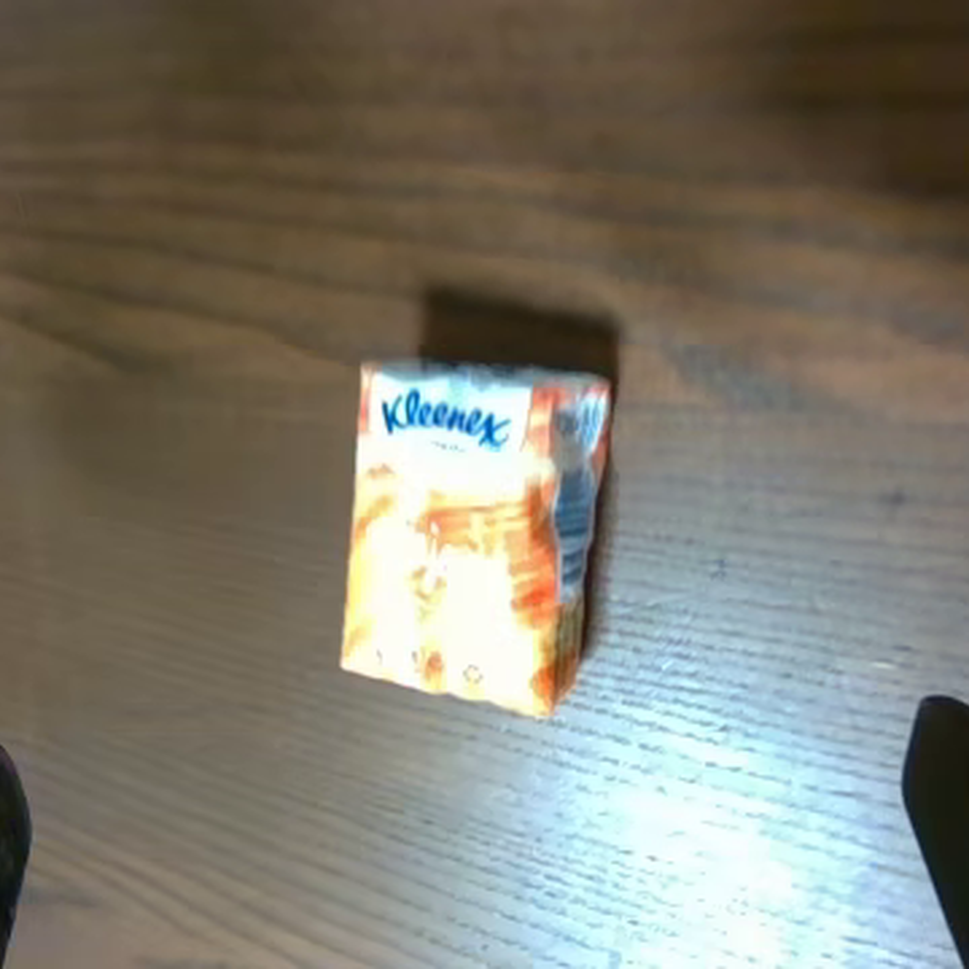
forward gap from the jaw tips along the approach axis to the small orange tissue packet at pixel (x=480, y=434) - 9.6 cm
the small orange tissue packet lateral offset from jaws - right 0.8 cm
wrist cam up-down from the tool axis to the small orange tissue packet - up 0.5 cm
